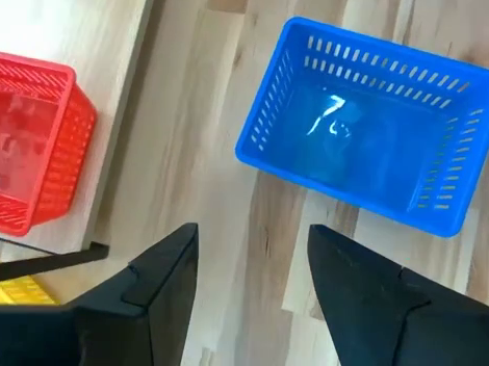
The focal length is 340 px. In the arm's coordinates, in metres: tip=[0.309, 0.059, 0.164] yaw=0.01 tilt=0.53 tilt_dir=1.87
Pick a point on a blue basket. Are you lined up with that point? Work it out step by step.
Blue basket: pixel (370, 125)
Spot straight below the gripper: (278, 236)
Error right in the image ≈ 0.081 m
Error up in the image ≈ 0.093 m
Image right, in the arm's axes = (cos(yaw), sin(yaw)) = (cos(0.01), sin(0.01)) = (1.000, 0.010)
Image up, in the arm's axes = (-sin(yaw), cos(yaw)) = (-0.010, 1.000)
Move = error right × image right + error up × image up = 0.081 × (1.000, 0.010) + 0.093 × (-0.010, 1.000) = (0.080, 0.094) m
New position = tip + move = (0.309, 0.059) + (0.080, 0.094) = (0.389, 0.153) m
Length of the move = √(0.080² + 0.094²) = 0.123 m
Lined up (within 0.02 m)? 0.123 ≥ 0.02, so no
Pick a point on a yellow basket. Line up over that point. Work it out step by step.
Yellow basket: pixel (20, 291)
Spot straight below the gripper: (278, 236)
Error right in the image ≈ -0.222 m
Error up in the image ≈ -0.047 m
Image right, in the arm's axes = (cos(yaw), sin(yaw)) = (cos(0.01), sin(0.01)) = (1.000, 0.010)
Image up, in the arm's axes = (-sin(yaw), cos(yaw)) = (-0.010, 1.000)
Move = error right × image right + error up × image up = -0.222 × (1.000, 0.010) + (-0.047) × (-0.010, 1.000) = (-0.222, -0.049) m
New position = tip + move = (0.309, 0.059) + (-0.222, -0.049) = (0.087, 0.010) m
Length of the move = √((-0.222)² + (-0.049)²) = 0.227 m
Already lined up (within 0.02 m)? 0.227 ≥ 0.02, so no
